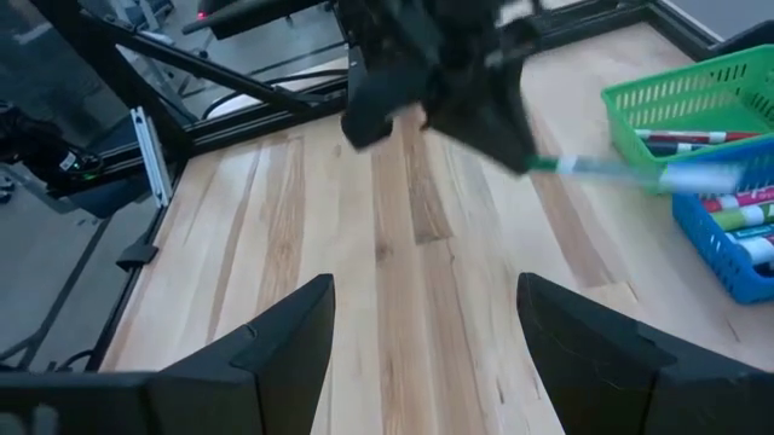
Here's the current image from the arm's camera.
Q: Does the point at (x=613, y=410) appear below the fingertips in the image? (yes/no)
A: yes
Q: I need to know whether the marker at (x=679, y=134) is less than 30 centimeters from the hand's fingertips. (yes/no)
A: no
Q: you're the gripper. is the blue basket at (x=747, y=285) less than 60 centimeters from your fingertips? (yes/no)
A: yes
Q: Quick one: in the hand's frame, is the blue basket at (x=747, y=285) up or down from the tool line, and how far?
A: down: 7.3 centimeters
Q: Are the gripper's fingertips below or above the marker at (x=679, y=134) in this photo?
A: below
